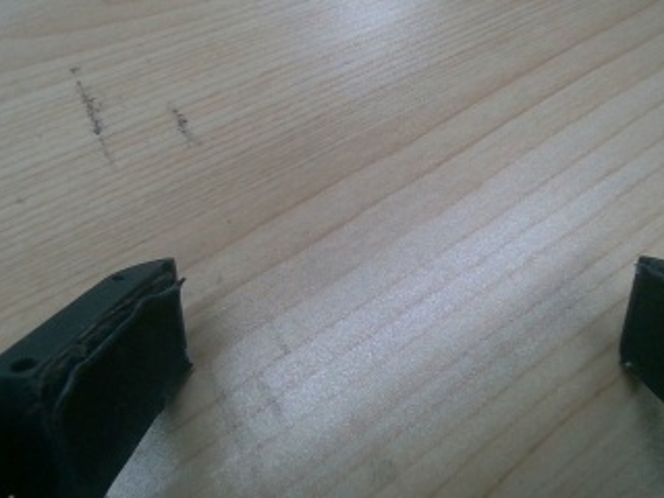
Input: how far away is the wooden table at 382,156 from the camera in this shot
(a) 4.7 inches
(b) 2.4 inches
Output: a
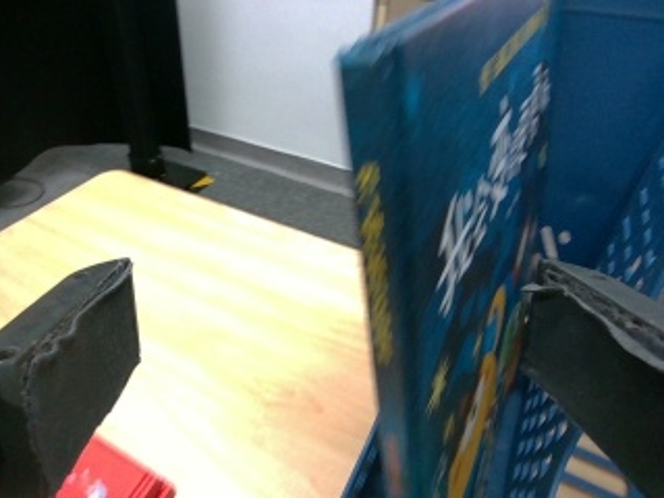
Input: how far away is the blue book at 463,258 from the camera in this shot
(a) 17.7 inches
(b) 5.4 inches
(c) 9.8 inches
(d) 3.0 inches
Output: b
